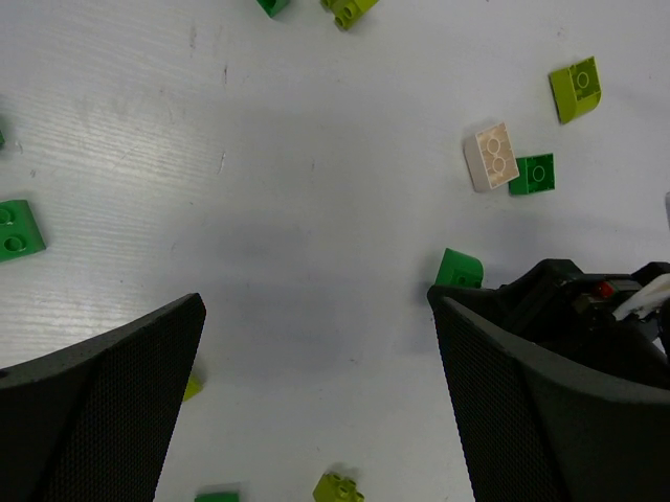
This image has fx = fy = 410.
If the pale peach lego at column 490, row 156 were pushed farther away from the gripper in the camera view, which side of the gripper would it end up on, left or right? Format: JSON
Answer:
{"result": "right"}
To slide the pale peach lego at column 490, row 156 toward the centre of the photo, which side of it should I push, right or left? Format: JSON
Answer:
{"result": "right"}
